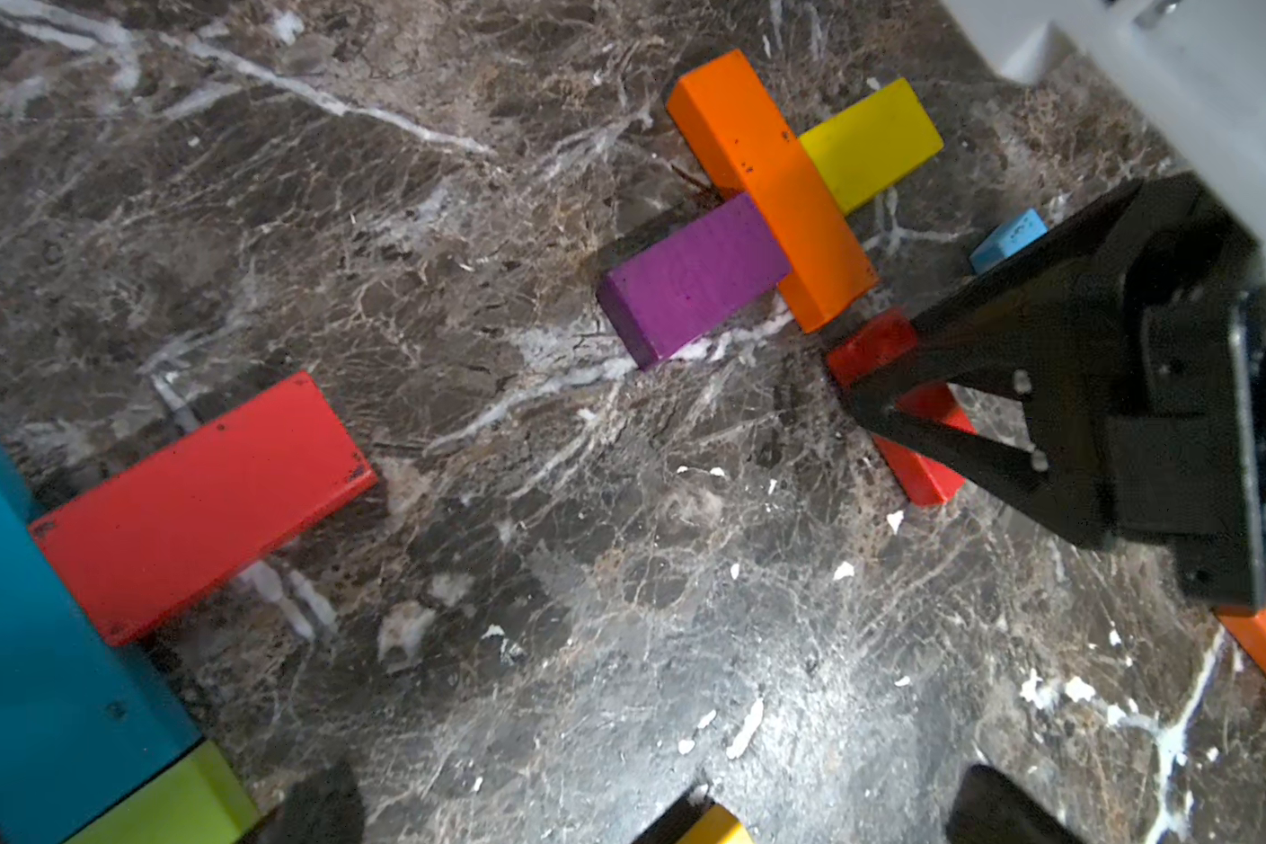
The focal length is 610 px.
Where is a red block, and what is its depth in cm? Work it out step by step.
Location: (158, 537)
Endpoints: (168, 447), (243, 568)
Size in pixels = √((243 - 168)² + (568 - 447)²) = 142 px
Actual size ≈ 3.0 cm
Depth = focal length · actual size / size in pixels = 610 · 3.0 / 142 = 12.9 cm
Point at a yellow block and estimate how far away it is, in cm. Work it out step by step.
Location: (877, 139)
Endpoints: (851, 107), (896, 183)
Size in pixels = √((896 - 851)² + (183 - 107)²) = 88 px
Actual size ≈ 3.0 cm
Depth = focal length · actual size / size in pixels = 610 · 3.0 / 88 = 20.8 cm
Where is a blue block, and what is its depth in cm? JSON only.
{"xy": [57, 720], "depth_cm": 12.0}
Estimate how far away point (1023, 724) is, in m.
0.218
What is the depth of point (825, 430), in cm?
21.0
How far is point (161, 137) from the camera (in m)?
0.156
